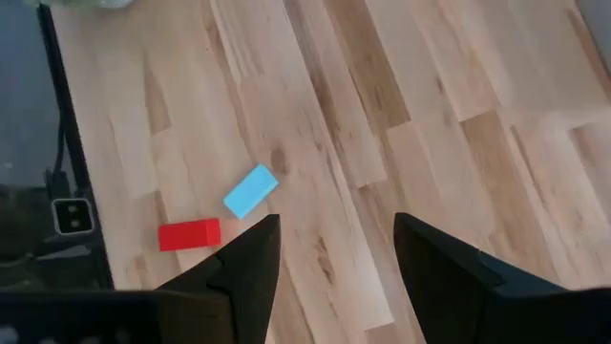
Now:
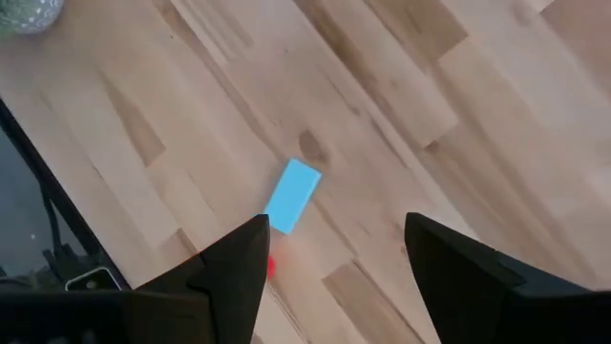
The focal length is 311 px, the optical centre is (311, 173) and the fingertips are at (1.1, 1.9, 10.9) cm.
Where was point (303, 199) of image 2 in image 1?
[259, 196]
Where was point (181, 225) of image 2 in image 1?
[160, 188]
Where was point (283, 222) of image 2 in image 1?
[238, 208]
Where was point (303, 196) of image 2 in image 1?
[259, 194]
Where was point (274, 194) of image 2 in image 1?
[239, 185]
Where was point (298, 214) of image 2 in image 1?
[252, 206]
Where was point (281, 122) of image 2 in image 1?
[263, 136]
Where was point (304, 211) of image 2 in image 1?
[257, 205]
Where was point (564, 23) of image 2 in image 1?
[474, 134]
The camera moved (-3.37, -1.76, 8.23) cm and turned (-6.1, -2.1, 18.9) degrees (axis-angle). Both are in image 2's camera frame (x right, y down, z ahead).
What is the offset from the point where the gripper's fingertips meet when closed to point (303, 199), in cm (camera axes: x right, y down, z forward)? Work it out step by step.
Same point in image 1: (259, 196)
Lens distortion: small
Corrected for the turn = (259, 196) rotated by (6.1, 2.1, -18.9) degrees = (275, 177)
Disparity in x = 275 − 303 = -28 px
Pixels from centre = 275 − 311 = -36 px
Depth = (focal length × move right − pixels from centre × move ahead) / disparity = (311 × (-3.37) − (-36) × 8.23) / (-28) = (-1048.07 − (-296.28)) / (-28) = -751.79 / (-28) = 26.8 cm
Right of the camera = (x − centre x) × depth / focal length = (303 − 311) × 26.8 / 311 = -0.7 cm
Down from the camera = (y − centre y) × depth / focal length = (199 − 173) × 26.8 / 311 = 2.2 cm
Offset = (right, down, depth) − fingertips = (-0.7, 2.2, 26.8) − (1.1, 1.9, 10.9) = (-1.8, 0.3, 15.9) cm
Between the fingers? no
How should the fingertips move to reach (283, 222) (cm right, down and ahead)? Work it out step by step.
Same point in image 1: (238, 208)
Lens distortion: small
Corrected for the turn = (238, 208) rotated by (6.1, 2.1, -18.9) degrees = (260, 195)
Disparity in y = 195 − 222 = -27 px
Pixels from centre = 195 − 173 = 22 px
Depth = (focal length × move down − pixels from centre × move ahead) / disparity = (311 × (-1.76) − 22 × 8.23) / (-27) = (-547.36 − 181.06) / (-27) = -728.42 / (-27) = 27.0 cm
Right of the camera = (x − centre x) × depth / focal length = (283 − 311) × 27.0 / 311 = -2.4 cm
Down from the camera = (y − centre y) × depth / focal length = (222 − 173) × 27.0 / 311 = 4.3 cm
Offset = (right, down, depth) − fingertips = (-2.4, 4.3, 27.0) − (1.1, 1.9, 10.9) = (-3.5, 2.4, 16.1) cm
Between the fingers? no
